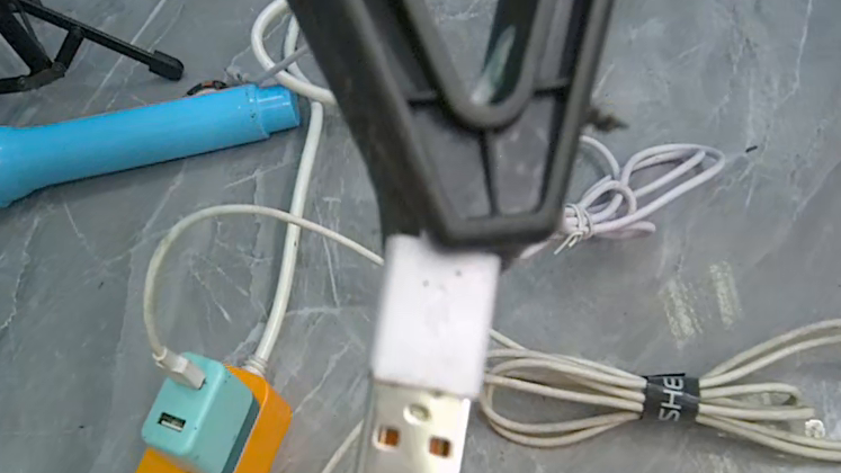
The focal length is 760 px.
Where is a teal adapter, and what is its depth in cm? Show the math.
Pixel: (200, 417)
Edge pixels: (157, 393), (245, 437)
Size in pixels = √((245 - 157)² + (437 - 393)²) = 98 px
Real size ≈ 4.3 cm
Depth = focal length × real size / size in pixels = 760 × 4.3 / 98 = 33.3 cm
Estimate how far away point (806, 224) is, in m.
0.355
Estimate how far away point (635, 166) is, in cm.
38.9
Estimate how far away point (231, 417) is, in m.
0.328
